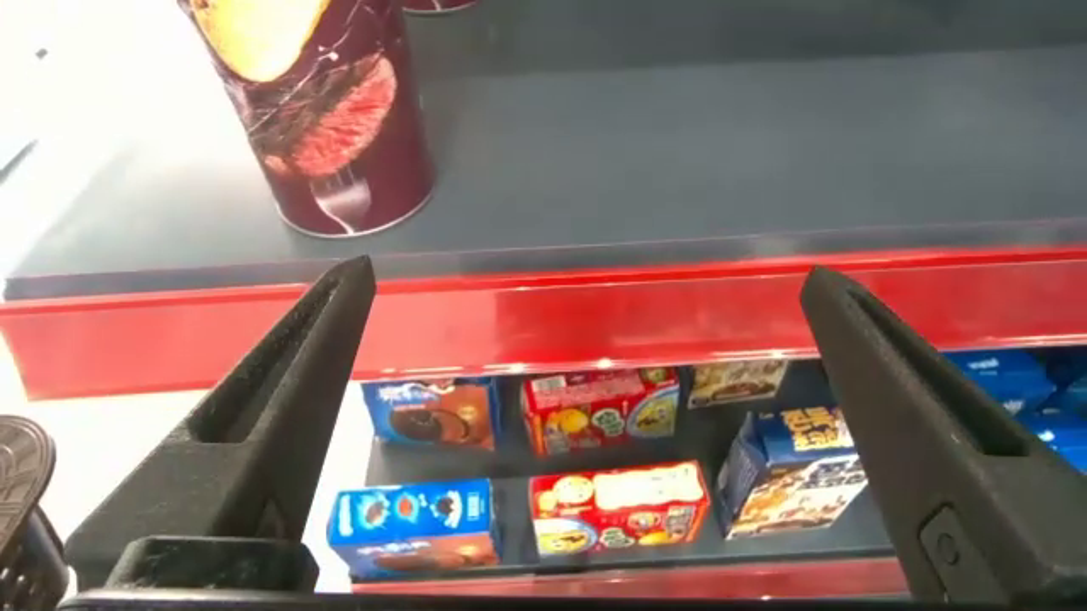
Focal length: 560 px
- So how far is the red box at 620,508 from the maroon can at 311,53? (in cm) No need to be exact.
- roughly 43 centimeters
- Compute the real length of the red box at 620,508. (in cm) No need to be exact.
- roughly 16 centimeters
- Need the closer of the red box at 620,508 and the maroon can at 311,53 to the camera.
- the maroon can
